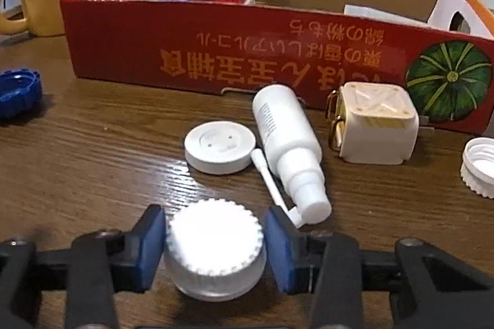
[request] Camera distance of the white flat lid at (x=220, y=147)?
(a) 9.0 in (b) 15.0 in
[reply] a
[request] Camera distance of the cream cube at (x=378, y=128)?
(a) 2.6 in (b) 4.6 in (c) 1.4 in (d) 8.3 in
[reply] d
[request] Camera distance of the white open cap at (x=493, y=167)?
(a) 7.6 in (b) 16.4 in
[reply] a
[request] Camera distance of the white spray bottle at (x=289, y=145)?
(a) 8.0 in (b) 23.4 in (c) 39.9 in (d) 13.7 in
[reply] a
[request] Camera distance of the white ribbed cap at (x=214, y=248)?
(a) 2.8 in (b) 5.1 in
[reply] b
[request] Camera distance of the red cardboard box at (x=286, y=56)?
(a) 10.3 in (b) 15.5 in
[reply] a
